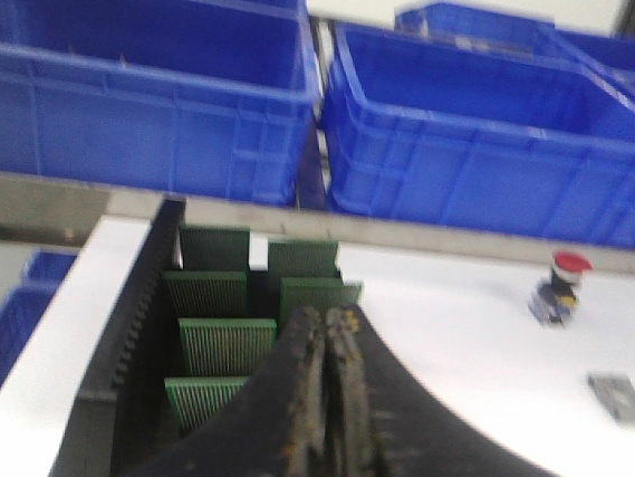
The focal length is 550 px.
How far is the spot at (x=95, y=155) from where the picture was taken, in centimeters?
60 cm
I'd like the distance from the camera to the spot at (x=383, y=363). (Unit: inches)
4 in
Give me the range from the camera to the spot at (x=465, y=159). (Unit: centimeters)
63 cm
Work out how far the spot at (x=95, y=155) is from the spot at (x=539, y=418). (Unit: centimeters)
51 cm
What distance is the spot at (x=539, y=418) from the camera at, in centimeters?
46 cm
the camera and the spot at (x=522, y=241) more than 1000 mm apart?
no
